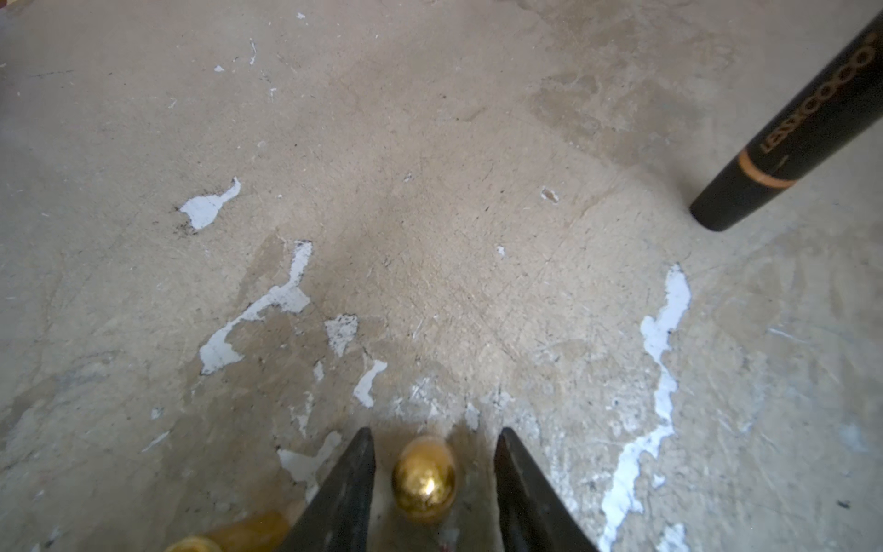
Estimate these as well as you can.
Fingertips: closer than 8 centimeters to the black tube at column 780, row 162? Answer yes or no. no
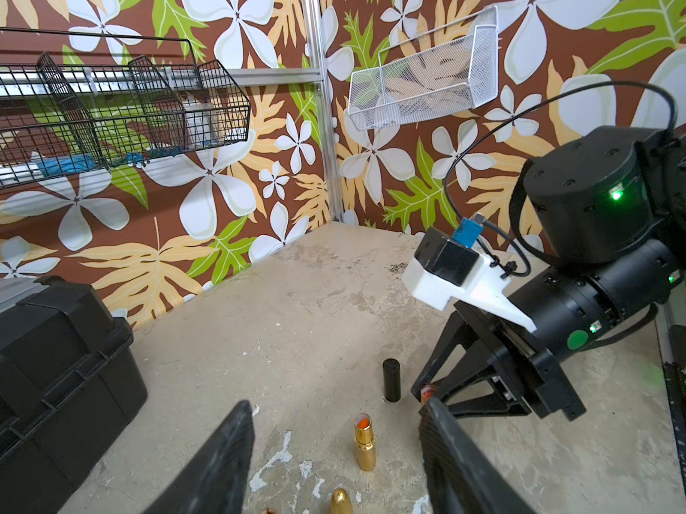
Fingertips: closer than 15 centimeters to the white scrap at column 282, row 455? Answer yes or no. no
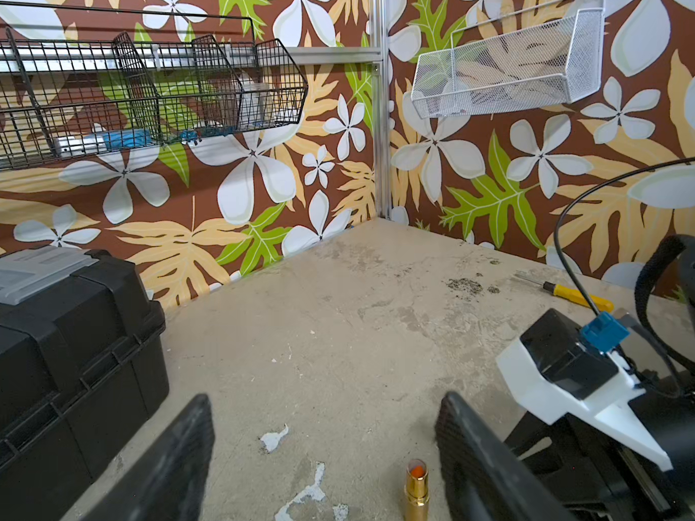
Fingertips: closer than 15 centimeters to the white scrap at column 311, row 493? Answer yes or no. no
